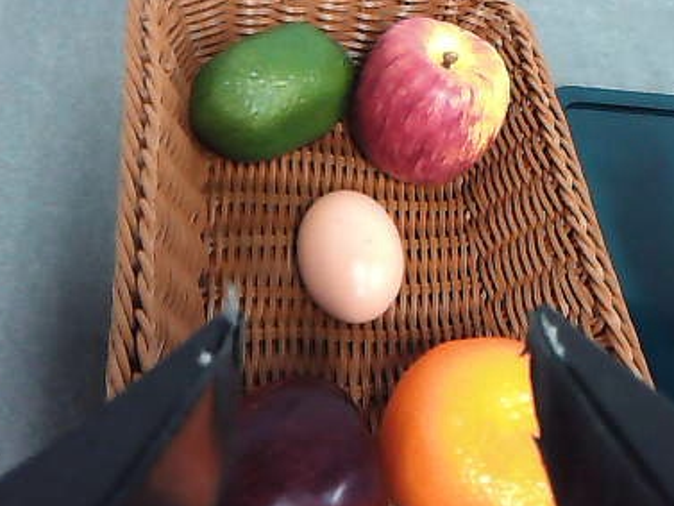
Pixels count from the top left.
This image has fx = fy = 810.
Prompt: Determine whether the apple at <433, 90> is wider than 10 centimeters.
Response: no

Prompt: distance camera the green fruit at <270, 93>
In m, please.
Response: 0.345 meters

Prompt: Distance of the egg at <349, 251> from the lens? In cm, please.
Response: 32.8 centimeters

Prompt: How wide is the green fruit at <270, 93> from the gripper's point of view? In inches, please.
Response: 2.1 inches

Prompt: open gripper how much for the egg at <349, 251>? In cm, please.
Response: 4.4 centimeters

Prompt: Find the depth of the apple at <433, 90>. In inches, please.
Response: 13.8 inches

